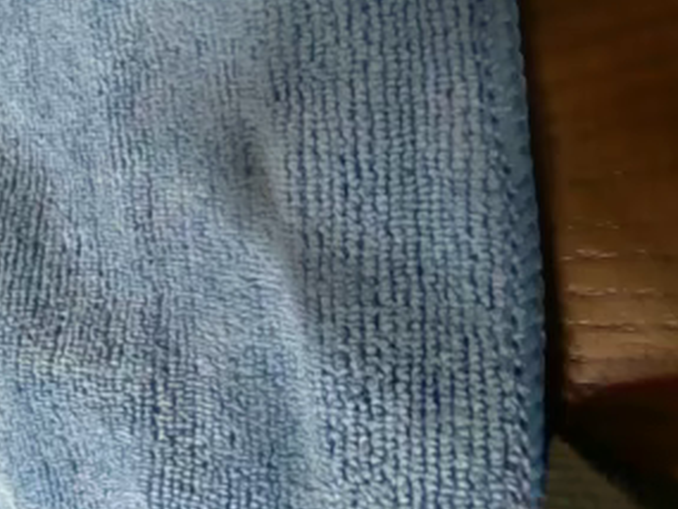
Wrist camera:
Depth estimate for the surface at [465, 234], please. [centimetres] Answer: around 10 cm
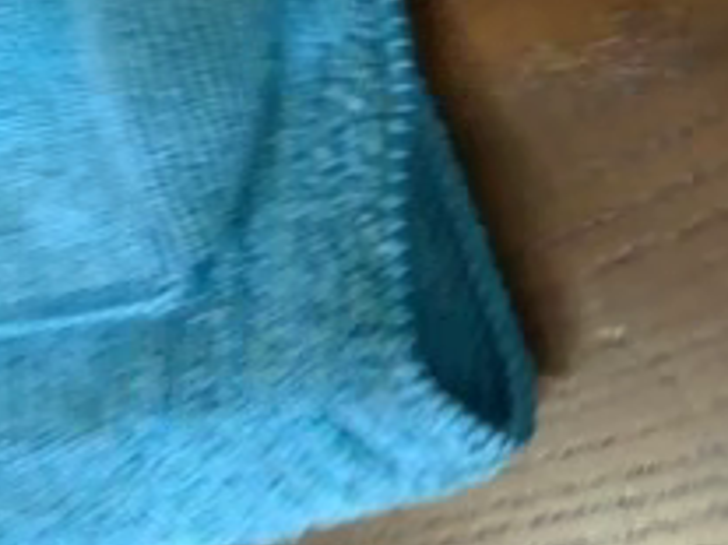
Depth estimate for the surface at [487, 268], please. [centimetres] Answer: around 15 cm
